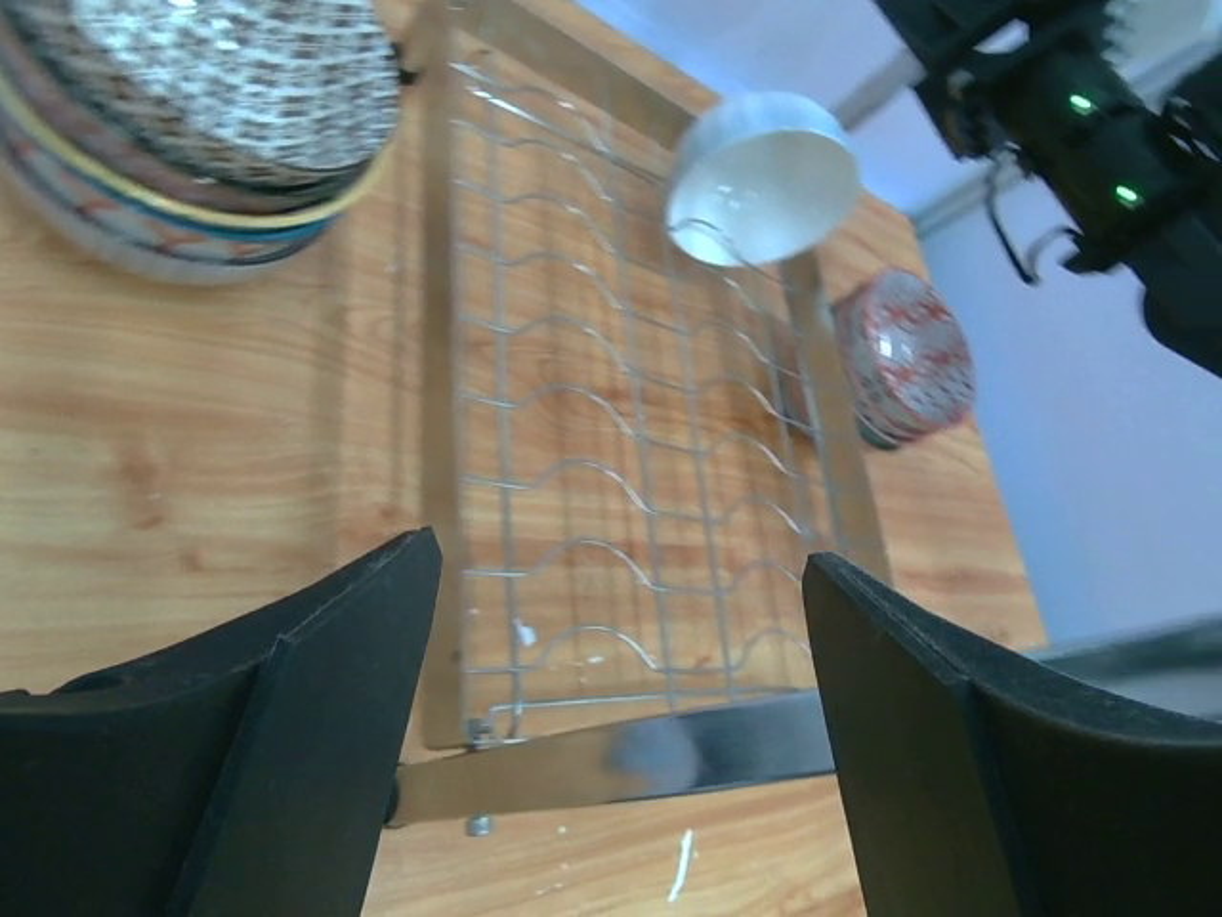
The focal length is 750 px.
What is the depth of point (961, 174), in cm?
88.9
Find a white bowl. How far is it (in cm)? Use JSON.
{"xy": [766, 180], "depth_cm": 45.5}
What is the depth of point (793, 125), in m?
0.411
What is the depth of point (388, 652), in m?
0.120
